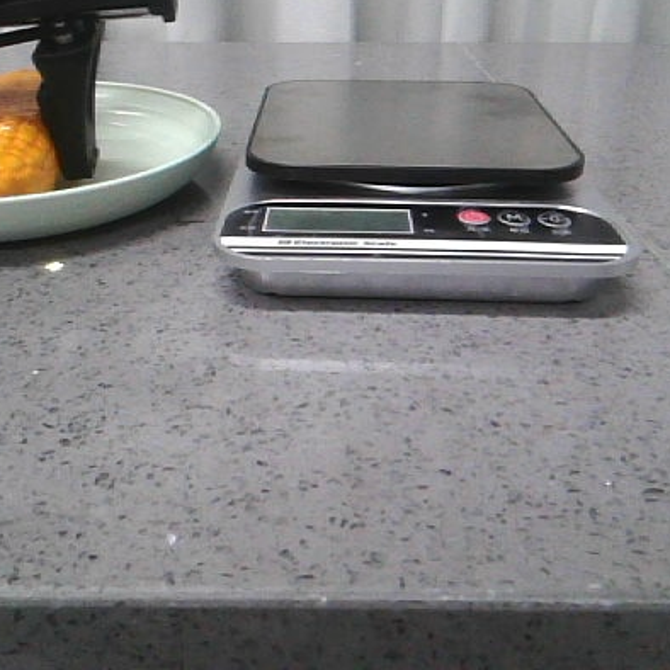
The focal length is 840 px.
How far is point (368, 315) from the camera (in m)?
0.291
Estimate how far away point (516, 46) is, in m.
0.805
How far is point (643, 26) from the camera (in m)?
0.822
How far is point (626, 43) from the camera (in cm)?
76.1
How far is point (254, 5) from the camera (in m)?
0.827
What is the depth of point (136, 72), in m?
0.815
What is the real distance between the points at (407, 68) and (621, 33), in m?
0.201
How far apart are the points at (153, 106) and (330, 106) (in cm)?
32.8
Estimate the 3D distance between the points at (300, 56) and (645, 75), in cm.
35.6
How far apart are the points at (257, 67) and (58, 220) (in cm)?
56.8
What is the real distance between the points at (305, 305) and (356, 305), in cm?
1.8
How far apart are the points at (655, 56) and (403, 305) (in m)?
0.667
